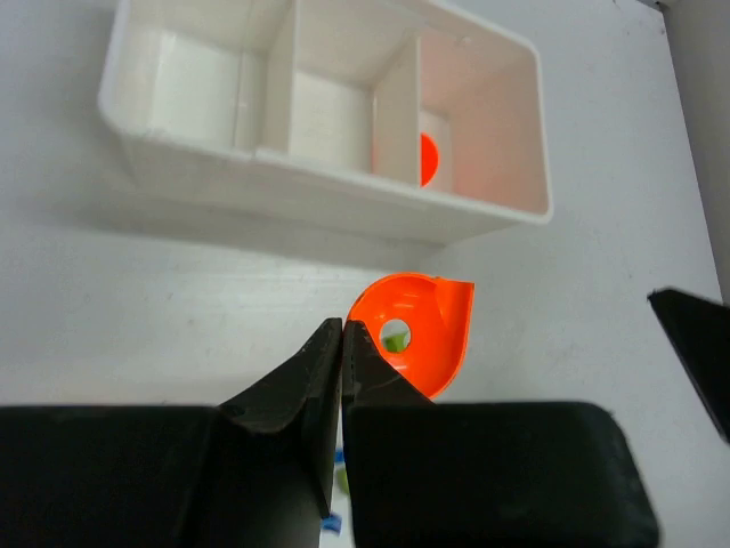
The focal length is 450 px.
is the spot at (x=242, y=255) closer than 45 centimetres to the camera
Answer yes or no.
Yes.
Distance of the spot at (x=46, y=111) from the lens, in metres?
0.259 metres.
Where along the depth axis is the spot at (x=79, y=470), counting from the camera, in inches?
1.2 inches.
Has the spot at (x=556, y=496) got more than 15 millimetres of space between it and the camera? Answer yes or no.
Yes.
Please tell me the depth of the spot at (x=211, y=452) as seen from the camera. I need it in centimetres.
3.2 centimetres.
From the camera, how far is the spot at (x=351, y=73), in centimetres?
33.8 centimetres.
